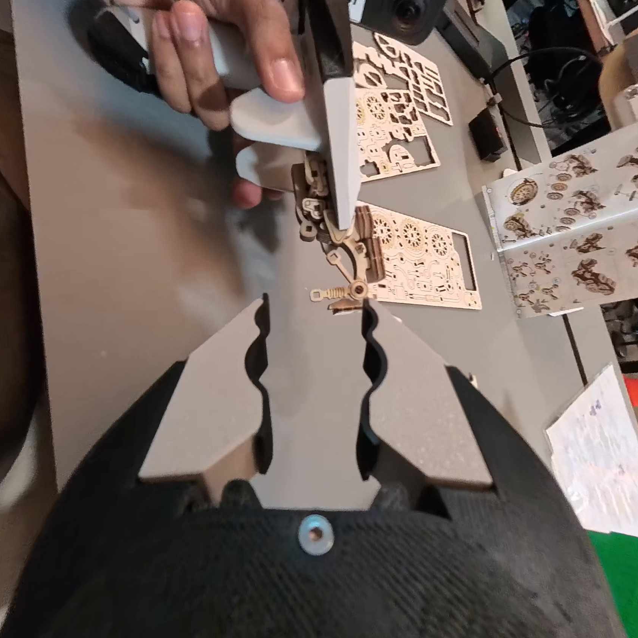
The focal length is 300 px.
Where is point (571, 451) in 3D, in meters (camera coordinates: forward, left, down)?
(0.374, -0.313, 0.164)

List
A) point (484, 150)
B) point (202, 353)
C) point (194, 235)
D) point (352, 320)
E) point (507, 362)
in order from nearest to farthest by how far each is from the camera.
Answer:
point (202, 353)
point (194, 235)
point (352, 320)
point (507, 362)
point (484, 150)

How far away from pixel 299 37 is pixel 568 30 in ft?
7.10

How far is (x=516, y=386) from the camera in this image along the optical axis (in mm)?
342

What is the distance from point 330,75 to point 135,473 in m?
0.17

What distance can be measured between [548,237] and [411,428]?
39.6 centimetres

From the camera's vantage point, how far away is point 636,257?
315mm

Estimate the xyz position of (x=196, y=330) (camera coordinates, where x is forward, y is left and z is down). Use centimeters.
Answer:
(17.4, 7.1, 0.7)

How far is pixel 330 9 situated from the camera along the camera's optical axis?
0.13m

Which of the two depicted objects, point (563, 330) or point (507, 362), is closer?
point (507, 362)

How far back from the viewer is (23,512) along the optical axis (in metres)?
0.15

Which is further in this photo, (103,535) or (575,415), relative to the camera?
(575,415)

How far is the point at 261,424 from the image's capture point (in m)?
0.07

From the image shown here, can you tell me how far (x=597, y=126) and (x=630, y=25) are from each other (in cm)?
38.2

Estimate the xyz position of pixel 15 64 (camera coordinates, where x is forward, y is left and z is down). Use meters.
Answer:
(0.158, 0.156, -0.131)

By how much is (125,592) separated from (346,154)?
0.522 ft

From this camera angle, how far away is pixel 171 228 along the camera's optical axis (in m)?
0.18

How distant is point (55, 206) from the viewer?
5.98 inches

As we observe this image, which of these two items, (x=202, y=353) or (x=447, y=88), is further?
(x=447, y=88)

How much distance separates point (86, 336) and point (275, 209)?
14.2cm

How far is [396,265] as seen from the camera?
0.28 meters

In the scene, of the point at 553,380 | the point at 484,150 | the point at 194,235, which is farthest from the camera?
the point at 484,150

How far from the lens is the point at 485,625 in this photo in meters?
0.04
